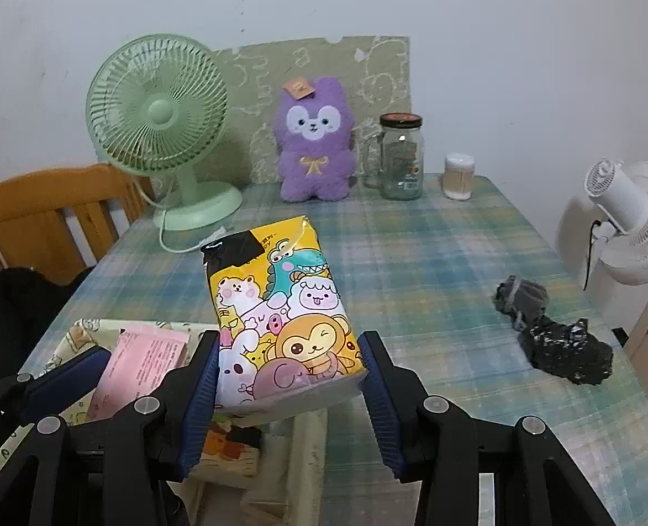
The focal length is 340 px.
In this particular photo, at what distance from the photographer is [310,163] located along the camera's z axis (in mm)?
546

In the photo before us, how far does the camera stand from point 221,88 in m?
0.43

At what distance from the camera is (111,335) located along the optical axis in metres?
0.22

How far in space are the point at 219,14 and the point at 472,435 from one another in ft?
2.22

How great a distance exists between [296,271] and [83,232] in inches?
33.01

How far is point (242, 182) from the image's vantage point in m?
0.68

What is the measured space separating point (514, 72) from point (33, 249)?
1.30 m

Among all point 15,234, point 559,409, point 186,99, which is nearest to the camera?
point 559,409

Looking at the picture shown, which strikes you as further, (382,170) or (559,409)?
(382,170)

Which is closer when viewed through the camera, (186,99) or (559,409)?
(559,409)

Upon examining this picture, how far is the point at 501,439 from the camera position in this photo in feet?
0.23

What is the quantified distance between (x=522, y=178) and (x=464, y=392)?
0.60 metres

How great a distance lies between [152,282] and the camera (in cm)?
42.3

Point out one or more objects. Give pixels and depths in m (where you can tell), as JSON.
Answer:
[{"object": "yellow cartoon-animal tissue pack", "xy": [279, 309], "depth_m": 0.114}, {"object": "pink pack", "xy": [142, 361], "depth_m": 0.135}, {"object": "white fan", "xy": [635, 216]}]

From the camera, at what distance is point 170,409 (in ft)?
0.24

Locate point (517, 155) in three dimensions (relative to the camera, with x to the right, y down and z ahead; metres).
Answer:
(0.429, -0.228, 0.634)

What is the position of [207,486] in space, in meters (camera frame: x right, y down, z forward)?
(-0.079, 0.163, 0.197)

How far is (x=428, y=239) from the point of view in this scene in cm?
46.5
